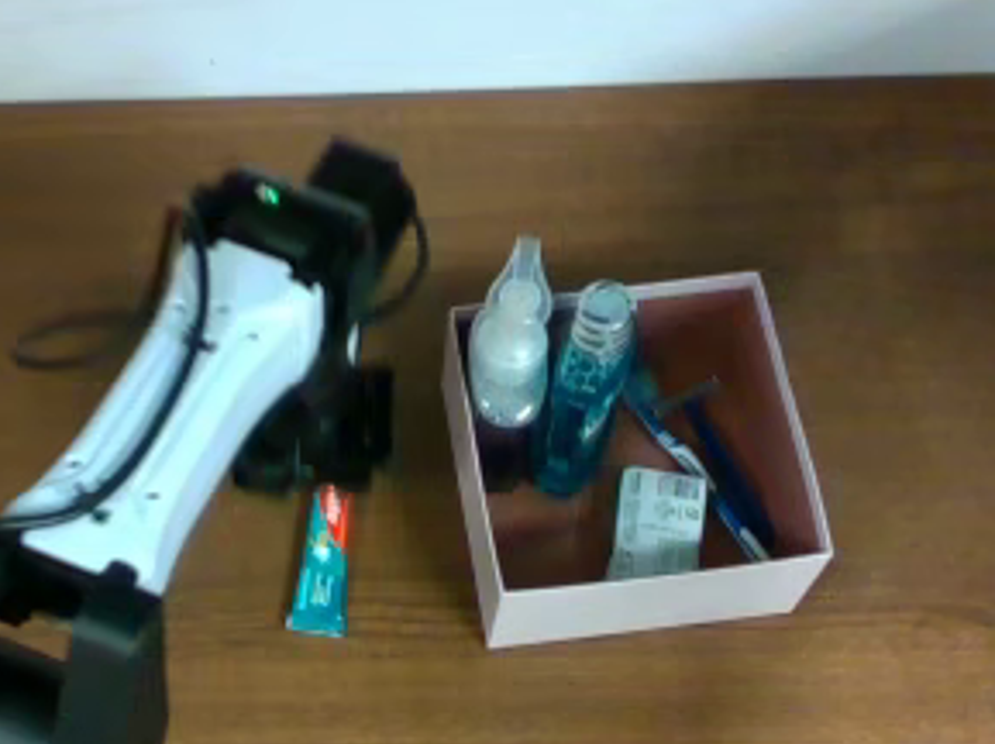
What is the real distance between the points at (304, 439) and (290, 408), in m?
0.025
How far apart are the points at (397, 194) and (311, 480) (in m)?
0.160
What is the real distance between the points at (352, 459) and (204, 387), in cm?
22.2
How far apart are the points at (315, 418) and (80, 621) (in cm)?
27.3
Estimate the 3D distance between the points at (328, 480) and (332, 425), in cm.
4.1
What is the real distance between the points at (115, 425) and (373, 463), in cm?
24.9
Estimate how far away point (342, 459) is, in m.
0.841
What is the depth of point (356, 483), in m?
0.858
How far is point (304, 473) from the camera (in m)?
0.845
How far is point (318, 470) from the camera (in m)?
0.845
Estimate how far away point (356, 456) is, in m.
0.842
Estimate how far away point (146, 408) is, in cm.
61.8
